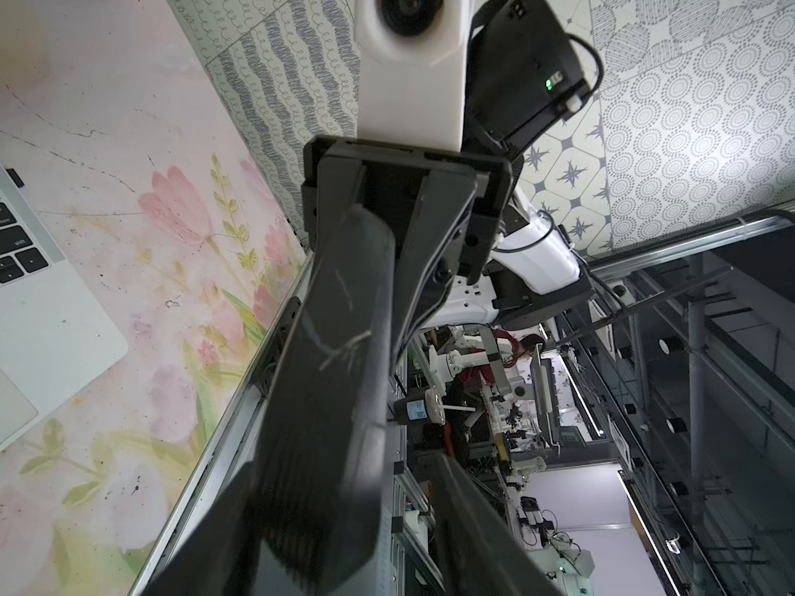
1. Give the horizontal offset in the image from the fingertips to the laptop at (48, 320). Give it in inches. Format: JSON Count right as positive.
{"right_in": -9.6}
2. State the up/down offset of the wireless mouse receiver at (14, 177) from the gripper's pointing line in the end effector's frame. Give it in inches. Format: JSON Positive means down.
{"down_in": -1.6}
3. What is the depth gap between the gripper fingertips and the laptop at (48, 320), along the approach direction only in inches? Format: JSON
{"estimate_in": 6.7}
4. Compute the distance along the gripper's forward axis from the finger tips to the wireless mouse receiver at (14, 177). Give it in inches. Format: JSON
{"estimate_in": 8.9}
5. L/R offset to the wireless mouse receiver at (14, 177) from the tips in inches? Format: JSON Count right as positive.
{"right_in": -10.9}
